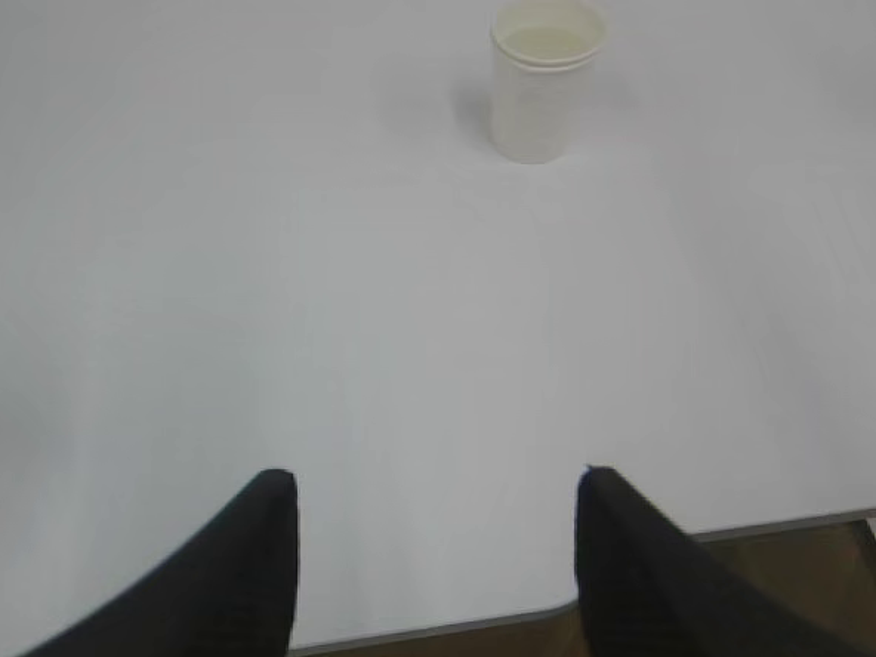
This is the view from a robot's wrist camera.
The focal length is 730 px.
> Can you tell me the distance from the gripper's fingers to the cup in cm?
36.0
